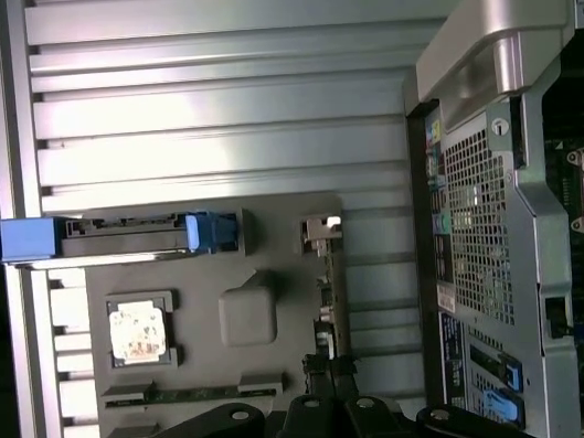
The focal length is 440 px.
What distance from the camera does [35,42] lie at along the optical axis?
1.253 ft

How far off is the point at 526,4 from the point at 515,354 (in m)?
0.18

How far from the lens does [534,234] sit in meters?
0.20

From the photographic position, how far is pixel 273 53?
0.38m

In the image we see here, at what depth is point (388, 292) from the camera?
0.37 m

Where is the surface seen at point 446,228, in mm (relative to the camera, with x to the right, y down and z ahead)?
(116, 8, 322)

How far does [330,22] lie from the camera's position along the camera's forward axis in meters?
0.38

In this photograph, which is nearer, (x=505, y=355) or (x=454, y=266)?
(x=505, y=355)

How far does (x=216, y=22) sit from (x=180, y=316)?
25.0cm

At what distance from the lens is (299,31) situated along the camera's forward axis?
1.233 ft

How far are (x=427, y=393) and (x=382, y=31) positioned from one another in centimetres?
30.8

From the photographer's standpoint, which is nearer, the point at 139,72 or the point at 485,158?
the point at 485,158

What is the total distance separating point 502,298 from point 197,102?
282 mm

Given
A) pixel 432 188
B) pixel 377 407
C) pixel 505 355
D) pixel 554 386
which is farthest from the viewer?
pixel 432 188

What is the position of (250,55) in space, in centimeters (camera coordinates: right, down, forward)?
(-3.5, -13.8, 37.6)

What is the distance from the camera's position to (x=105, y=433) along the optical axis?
1.181ft

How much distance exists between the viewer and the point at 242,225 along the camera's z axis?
328mm

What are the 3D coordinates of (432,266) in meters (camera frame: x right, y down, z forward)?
(0.115, 0.039, 0.351)

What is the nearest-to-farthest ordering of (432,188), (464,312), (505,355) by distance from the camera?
1. (505,355)
2. (464,312)
3. (432,188)

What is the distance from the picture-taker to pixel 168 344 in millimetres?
354

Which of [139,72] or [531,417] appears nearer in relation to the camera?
[531,417]

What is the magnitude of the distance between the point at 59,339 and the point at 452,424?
1.207 feet

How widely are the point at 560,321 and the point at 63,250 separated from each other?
0.805 ft
